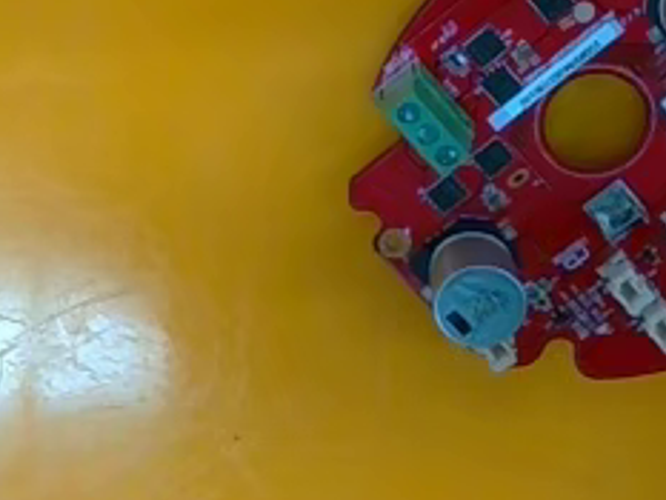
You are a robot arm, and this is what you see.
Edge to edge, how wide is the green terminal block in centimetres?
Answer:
Approximately 1.1 centimeters.
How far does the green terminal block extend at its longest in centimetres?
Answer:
Approximately 1.9 centimeters.
